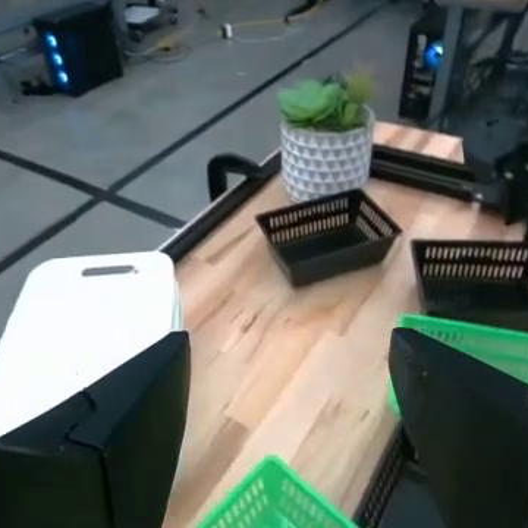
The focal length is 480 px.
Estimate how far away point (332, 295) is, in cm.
58.3
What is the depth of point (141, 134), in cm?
290.9
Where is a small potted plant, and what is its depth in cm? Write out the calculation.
Location: (326, 112)
Edges: (325, 79), (329, 194)
Apparent size = √((329 - 325)² + (194 - 79)²) = 115 px
Real size ≈ 15.9 cm
Distance from the camera = focal length × real size / apparent size = 480 × 15.9 / 115 = 66.4 cm
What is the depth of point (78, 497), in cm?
5.4
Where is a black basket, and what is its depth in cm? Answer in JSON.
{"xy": [333, 233], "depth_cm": 66.4}
